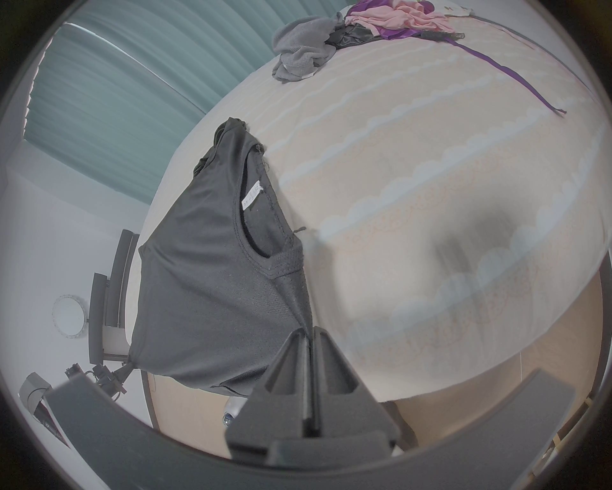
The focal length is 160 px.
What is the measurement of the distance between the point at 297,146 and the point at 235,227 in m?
0.116

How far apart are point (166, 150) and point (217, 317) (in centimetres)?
210.8

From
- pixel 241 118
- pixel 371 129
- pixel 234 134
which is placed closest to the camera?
pixel 371 129

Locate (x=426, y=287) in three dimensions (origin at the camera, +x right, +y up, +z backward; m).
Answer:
(0.070, -0.024, -0.081)

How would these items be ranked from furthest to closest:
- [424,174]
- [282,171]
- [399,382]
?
[282,171]
[424,174]
[399,382]

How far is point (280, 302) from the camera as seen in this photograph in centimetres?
11.6

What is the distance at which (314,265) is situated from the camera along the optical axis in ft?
0.392

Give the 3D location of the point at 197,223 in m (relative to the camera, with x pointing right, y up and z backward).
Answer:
(-0.170, 0.034, -0.230)

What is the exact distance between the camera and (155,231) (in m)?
0.399

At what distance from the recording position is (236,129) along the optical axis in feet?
0.812

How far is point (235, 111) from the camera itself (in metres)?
0.398

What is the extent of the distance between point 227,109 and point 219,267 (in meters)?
0.691

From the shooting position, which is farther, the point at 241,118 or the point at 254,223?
the point at 241,118

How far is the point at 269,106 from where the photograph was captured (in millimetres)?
267

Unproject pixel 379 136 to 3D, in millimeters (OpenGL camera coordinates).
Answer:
(67, 99, -125)

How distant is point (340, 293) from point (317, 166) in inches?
4.58

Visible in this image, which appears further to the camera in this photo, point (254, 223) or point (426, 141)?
point (254, 223)

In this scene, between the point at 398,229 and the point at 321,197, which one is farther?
the point at 321,197

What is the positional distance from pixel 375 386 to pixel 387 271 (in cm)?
7.4

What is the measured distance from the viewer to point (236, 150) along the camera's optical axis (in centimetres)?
23.7

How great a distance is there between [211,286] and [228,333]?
0.056 metres

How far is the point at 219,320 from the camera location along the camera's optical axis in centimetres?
14.7

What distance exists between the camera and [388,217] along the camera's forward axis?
10.4 cm
